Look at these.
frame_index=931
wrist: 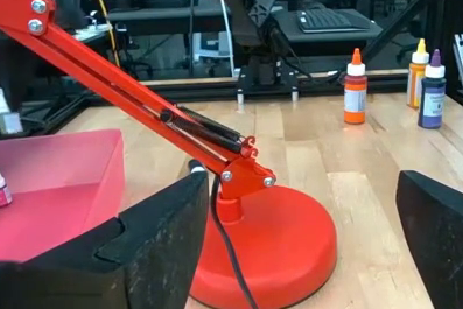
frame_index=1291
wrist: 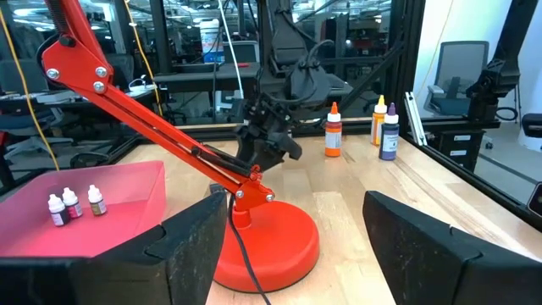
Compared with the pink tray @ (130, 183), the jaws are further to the right in the image.
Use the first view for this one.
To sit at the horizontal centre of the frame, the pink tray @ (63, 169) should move right.
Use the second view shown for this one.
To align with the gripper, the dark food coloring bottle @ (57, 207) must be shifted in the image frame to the right.
